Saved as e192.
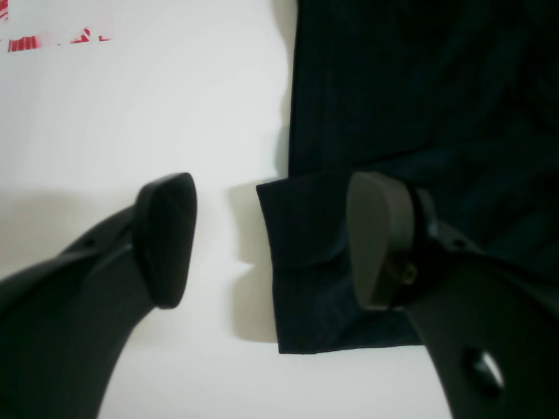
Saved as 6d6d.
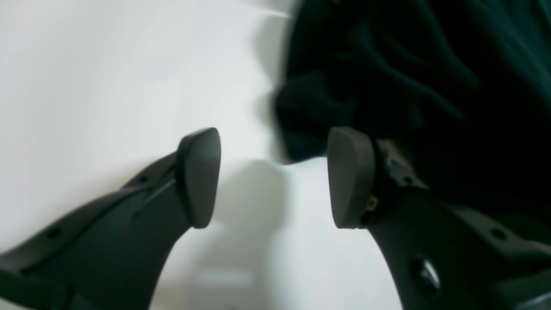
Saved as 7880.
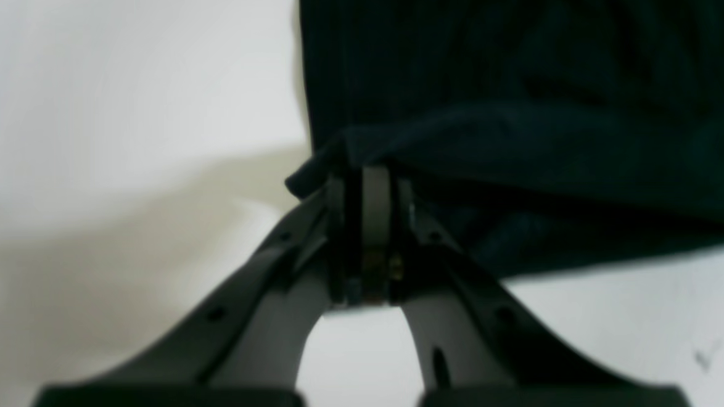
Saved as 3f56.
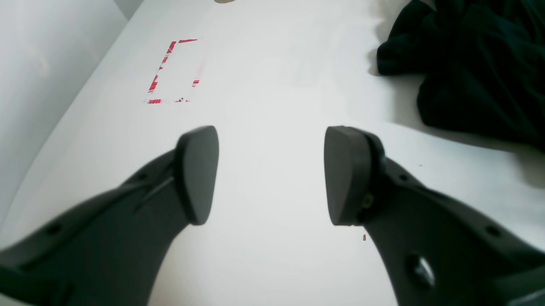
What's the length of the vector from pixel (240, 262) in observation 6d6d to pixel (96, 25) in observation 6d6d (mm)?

204

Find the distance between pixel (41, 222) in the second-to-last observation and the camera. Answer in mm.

204

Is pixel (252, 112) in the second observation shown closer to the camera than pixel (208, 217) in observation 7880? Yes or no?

Yes.

